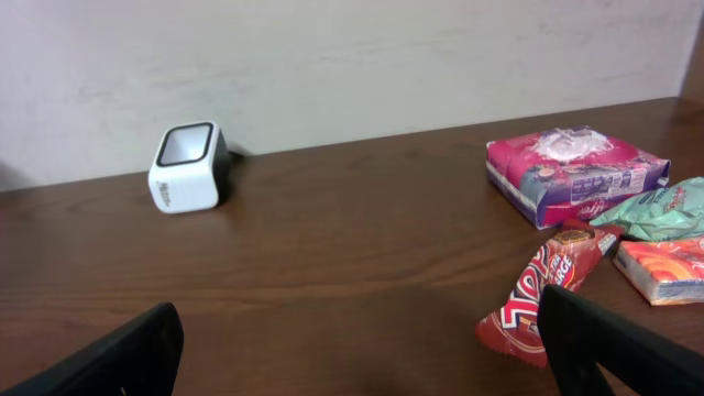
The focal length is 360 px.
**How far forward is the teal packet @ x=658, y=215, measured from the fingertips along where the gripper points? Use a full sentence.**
The axial distance from the jaws to the teal packet @ x=658, y=215 is 7.6 inches.

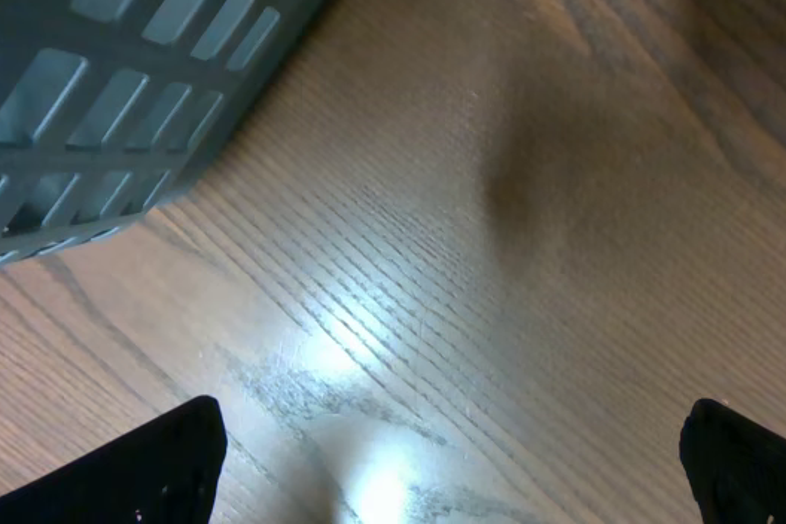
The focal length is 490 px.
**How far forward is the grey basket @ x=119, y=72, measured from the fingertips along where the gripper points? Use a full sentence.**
The axial distance from the jaws to the grey basket @ x=119, y=72 is 2.5 inches.

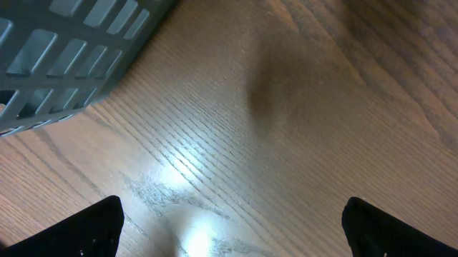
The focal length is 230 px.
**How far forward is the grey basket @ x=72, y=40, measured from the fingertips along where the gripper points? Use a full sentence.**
The axial distance from the jaws to the grey basket @ x=72, y=40 is 2.5 inches.

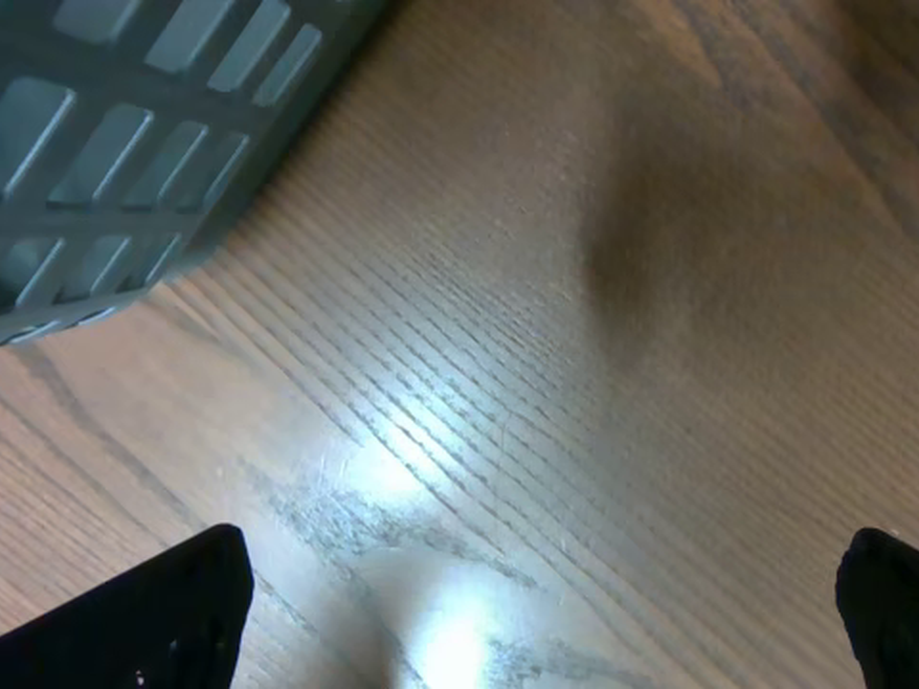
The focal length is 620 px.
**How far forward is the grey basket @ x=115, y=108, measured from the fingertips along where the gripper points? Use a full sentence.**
The axial distance from the jaws to the grey basket @ x=115, y=108 is 2.5 inches.

